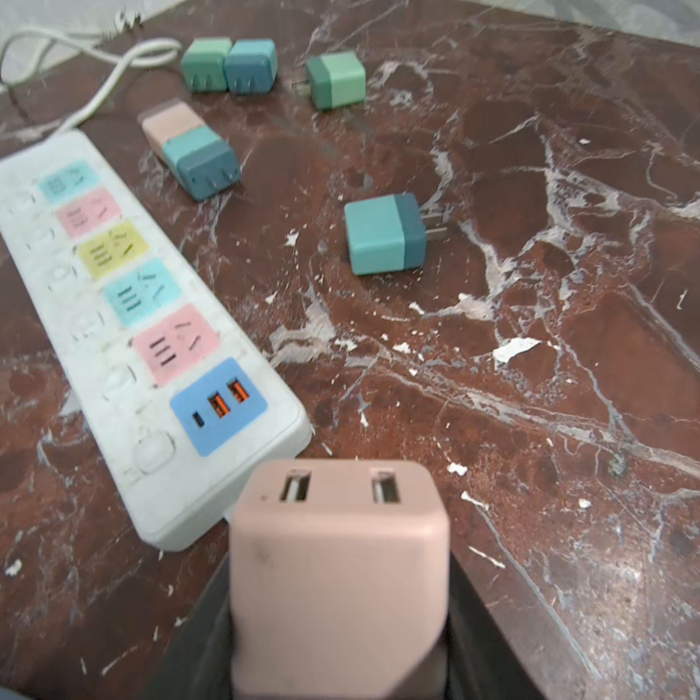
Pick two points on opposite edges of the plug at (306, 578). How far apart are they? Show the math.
True span ≈ 3.8 cm
Edge pixels: (230, 578), (448, 580)
Apparent span = √((448 - 230)² + (580 - 578)²) = 218 px
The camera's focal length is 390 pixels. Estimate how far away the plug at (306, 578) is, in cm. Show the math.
Depth = focal length · true span / apparent span = 390 · 3.8 / 218 = 6.8 cm
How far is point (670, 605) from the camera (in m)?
0.154
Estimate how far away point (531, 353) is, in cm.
21.6
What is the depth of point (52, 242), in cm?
23.9
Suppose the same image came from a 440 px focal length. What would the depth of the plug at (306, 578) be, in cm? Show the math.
Depth = focal length · true span / apparent span = 440 · 3.8 / 218 = 7.7 cm
